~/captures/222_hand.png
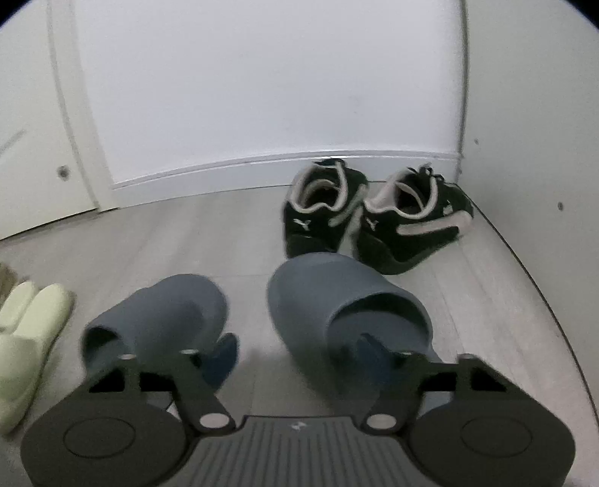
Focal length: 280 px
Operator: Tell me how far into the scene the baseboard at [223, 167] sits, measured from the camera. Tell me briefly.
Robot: 49.9cm from the camera.
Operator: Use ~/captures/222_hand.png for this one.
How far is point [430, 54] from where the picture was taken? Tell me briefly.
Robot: Somewhere near 36.7cm.
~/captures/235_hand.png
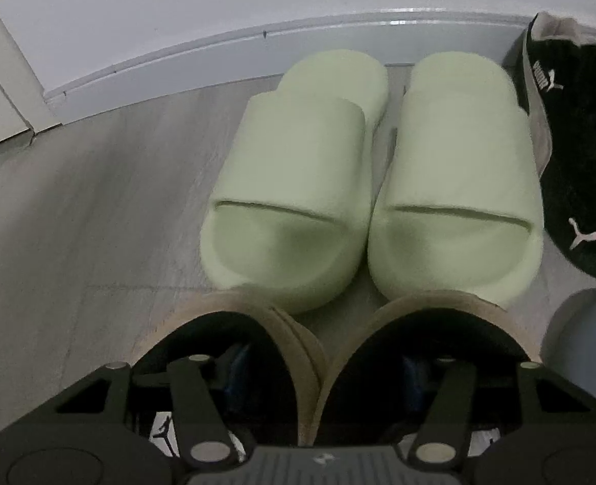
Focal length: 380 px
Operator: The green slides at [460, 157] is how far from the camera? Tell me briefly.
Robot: Approximately 20.3cm.
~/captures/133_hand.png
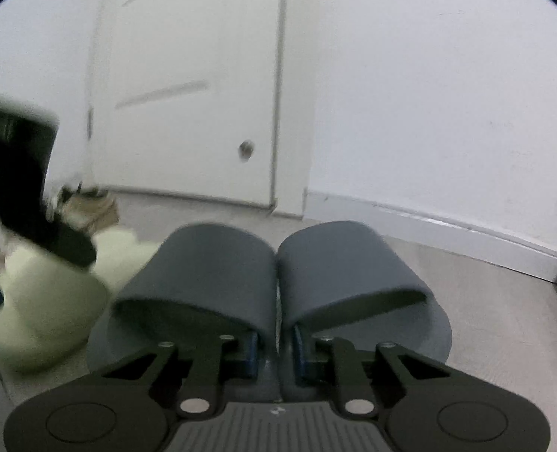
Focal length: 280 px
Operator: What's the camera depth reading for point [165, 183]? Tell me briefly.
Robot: About 69.1cm from the camera.
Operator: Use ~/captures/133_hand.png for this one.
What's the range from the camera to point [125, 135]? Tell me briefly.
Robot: It's roughly 70.6cm from the lens.
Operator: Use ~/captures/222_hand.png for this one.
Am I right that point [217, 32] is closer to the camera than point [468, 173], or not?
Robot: yes
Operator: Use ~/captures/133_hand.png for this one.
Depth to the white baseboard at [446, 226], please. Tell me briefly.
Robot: Its depth is about 47.7cm.
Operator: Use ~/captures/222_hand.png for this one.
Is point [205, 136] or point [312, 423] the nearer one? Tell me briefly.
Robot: Point [312, 423] is nearer.
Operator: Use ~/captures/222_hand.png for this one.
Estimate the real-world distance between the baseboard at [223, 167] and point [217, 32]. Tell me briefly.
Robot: Best guess: 25.6cm.
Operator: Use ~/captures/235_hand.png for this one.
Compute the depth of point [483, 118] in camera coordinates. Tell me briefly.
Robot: Maybe 20.7cm.
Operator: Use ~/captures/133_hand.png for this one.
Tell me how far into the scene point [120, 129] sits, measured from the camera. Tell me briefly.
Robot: Around 70.9cm.
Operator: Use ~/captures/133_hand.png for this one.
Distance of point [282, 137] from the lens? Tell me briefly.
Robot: Point [282, 137] sits about 55.5cm away.
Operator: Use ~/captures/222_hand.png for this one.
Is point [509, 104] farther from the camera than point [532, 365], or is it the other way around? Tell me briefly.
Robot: Point [509, 104].
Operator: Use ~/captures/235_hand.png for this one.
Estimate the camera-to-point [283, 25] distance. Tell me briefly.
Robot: Approximately 32.9cm.
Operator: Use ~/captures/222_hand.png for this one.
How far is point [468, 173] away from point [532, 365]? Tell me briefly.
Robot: It's about 35.2cm.
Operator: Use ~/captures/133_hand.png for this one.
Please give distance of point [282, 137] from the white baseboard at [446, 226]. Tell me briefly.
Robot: Estimated: 37.3cm.
